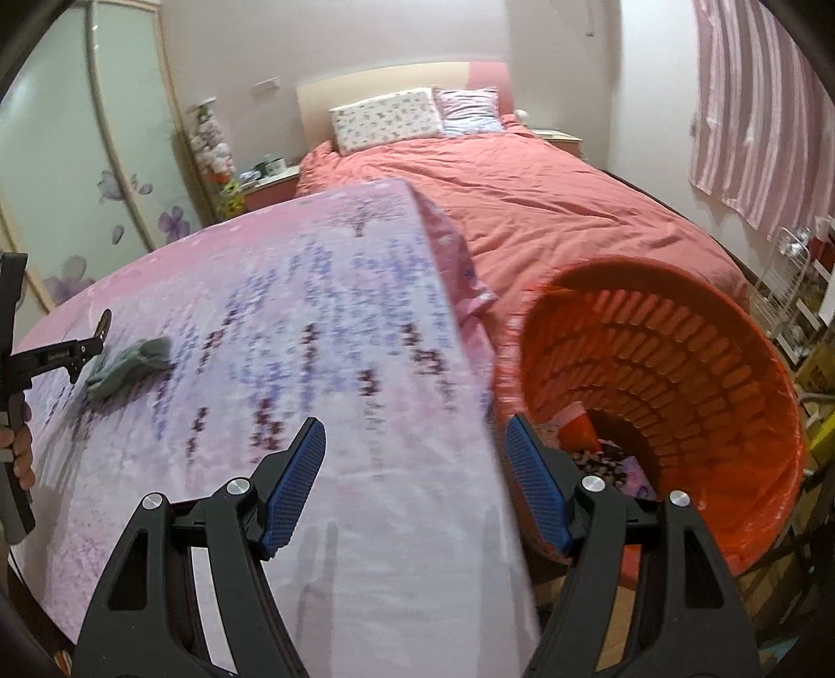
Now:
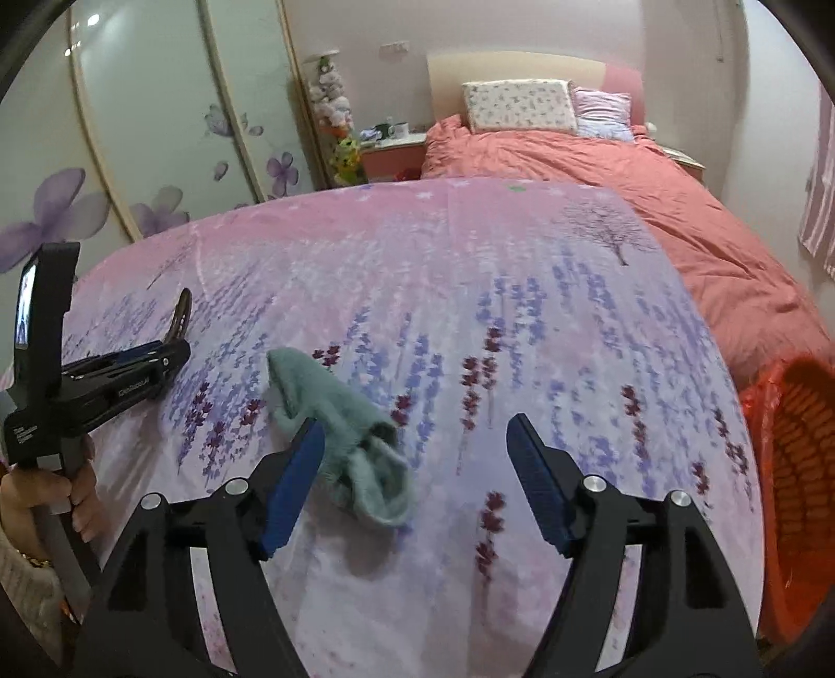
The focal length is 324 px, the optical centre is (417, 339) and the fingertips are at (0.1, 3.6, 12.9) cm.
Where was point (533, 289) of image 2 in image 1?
[270, 277]
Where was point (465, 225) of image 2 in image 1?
[248, 244]
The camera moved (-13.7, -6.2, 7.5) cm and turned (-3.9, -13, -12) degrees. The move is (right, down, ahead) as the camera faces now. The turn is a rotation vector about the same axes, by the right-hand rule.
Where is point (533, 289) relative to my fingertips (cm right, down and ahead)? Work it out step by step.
Match in image 1: (270, 277)
Lens distortion: too large to triangulate
Depth by eye ≈ 21.6 cm
Right of the camera ≈ 8.2 cm
Down from the camera ≈ -3.6 cm
Offset = (right, down, depth) - fingertips = (8.2, -3.6, 21.6) - (0.1, 3.6, 12.9) = (8.1, -7.2, 8.7) cm
Is that point where the fingertips would close? no
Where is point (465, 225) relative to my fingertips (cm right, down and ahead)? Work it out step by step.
Match in image 1: (248, 244)
Lens distortion: too large to triangulate
Depth by eye ≈ 28.6 cm
Right of the camera ≈ 4.5 cm
Down from the camera ≈ -10.7 cm
Offset = (right, down, depth) - fingertips = (4.5, -10.7, 28.6) - (0.1, 3.6, 12.9) = (4.4, -14.3, 15.7) cm
Is that point where the fingertips would close? no
